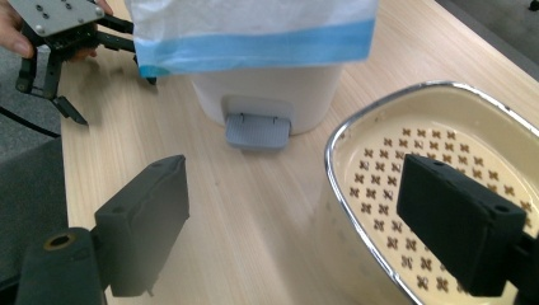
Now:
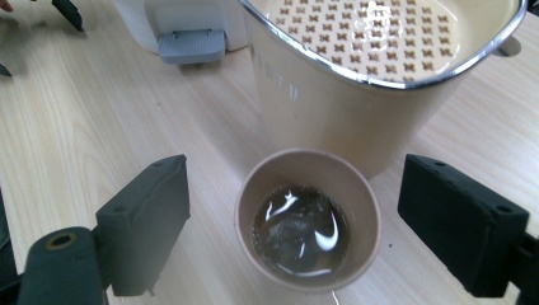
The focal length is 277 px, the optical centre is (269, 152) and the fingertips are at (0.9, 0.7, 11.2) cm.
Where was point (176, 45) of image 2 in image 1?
[242, 130]
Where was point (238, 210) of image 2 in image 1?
out of view
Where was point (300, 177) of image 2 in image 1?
out of view
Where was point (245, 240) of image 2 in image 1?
out of view
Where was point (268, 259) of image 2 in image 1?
out of view
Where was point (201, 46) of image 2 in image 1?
[266, 136]
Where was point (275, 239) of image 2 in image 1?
out of view
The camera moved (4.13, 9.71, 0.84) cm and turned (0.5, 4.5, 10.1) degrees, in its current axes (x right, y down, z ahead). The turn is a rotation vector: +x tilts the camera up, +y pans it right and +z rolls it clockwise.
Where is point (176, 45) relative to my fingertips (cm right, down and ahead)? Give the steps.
Same point in image 1: (242, 130)
Lens distortion: small
With the camera's turn undone = (242, 130) rotated by (-0.5, -4.5, -10.1) degrees = (217, 139)
Parallax in y = 139 − 45 = 94 px
Pixels from centre = 139 − 152 = -13 px
Depth = (focal length × move down − pixels from centre × move ahead) ÷ parallax = (277 × 9.71 − (-13) × 0.84) ÷ 94 = (2689.67 − (-10.92)) ÷ 94 = 2700.59 ÷ 94 = 28.7 cm
Right of the camera = (x − centre x) × depth ÷ focal length = (176 − 269) × 28.7 ÷ 277 = -9.6 cm
Down from the camera = (y − centre y) × depth ÷ focal length = (45 − 152) × 28.7 ÷ 277 = -11.1 cm
From the fingertips = (right, down, depth) − fingertips = (-9.6, -11.1, 28.7) − (0.9, 0.7, 11.2) = (-10.5, -11.8, 17.5) cm
Would closing now pinch that exact spot? no
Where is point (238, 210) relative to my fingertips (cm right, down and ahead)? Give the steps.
Same point in image 1: out of view, so can't triangulate
Depth by eye ≈ 14.2 cm
Right of the camera = (x − centre x) × depth ÷ focal length = (238 − 269) × 14.2 ÷ 277 = -1.6 cm
Down from the camera = (y − centre y) × depth ÷ focal length = (210 − 152) × 14.2 ÷ 277 = 3.0 cm
From the fingertips = (right, down, depth) − fingertips = (-1.6, 3.0, 14.2) − (0.9, 0.7, 11.2) = (-2.5, 2.3, 3.0) cm
Would closing now pinch that exact spot? no
